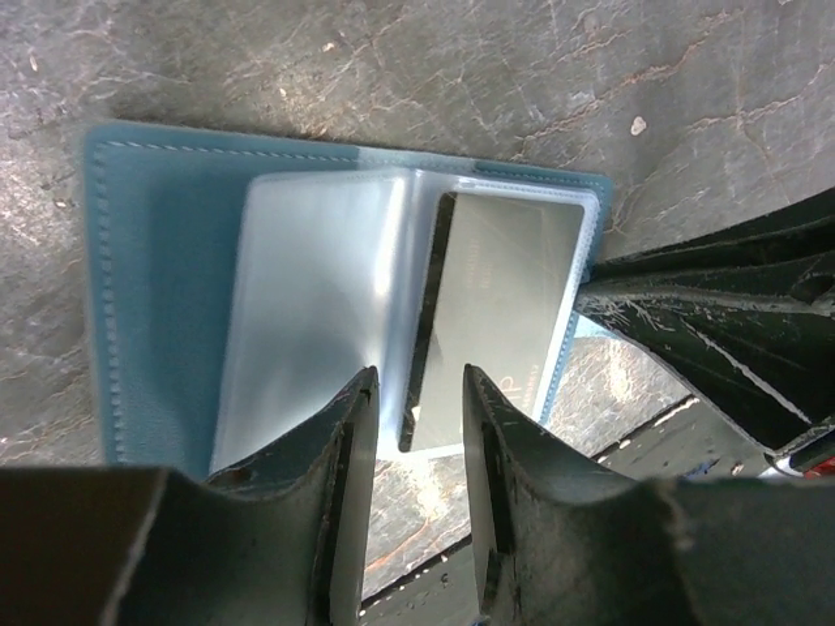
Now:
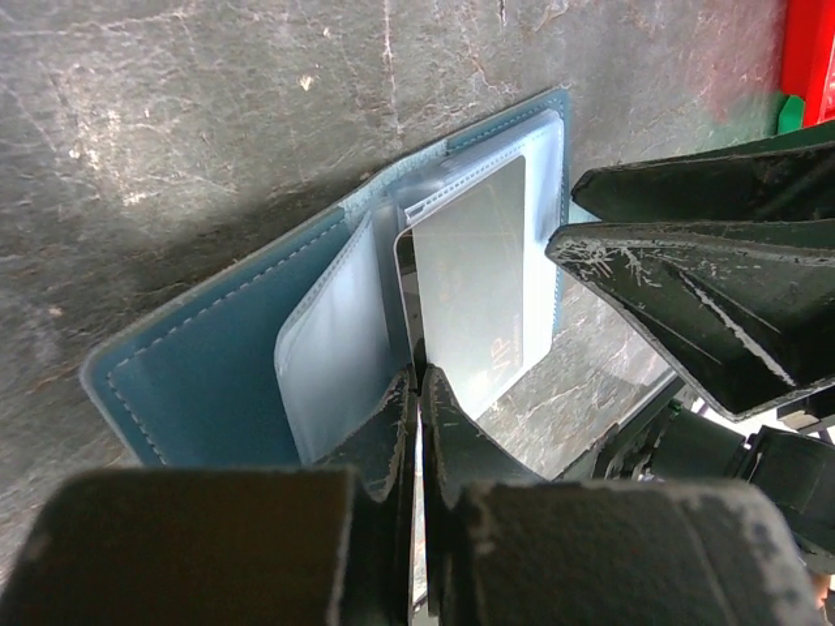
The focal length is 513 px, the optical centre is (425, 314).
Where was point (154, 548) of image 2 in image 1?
on the gripper
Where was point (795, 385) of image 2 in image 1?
moved
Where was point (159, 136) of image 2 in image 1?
[99, 39]
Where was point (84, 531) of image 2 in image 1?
on the gripper
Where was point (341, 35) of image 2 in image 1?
out of view
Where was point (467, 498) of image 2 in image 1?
on the gripper
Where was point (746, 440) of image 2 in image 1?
out of view
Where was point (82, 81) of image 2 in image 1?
out of view
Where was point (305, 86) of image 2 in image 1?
out of view
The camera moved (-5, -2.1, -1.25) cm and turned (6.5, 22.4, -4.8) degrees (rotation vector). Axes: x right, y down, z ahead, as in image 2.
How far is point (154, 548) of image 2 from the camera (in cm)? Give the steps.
Match in image 1: it moves with the camera, so can't triangulate
Estimated depth ~ 3.2 cm
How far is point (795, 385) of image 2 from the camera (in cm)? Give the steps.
Match in image 1: it moved, so can't triangulate
Estimated depth ~ 14.4 cm
